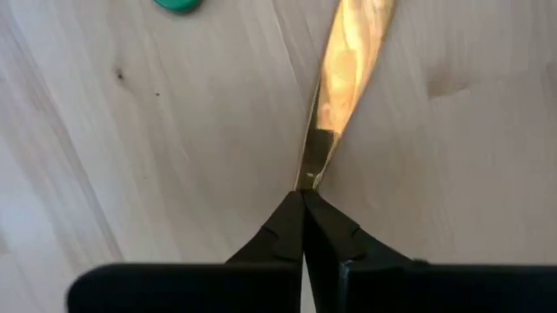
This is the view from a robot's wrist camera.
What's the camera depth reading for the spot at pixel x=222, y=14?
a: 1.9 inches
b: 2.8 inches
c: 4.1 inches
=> c
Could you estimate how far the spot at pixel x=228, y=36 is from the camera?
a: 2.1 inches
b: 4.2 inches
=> b
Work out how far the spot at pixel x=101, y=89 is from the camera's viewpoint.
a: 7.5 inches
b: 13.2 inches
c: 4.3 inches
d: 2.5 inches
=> c
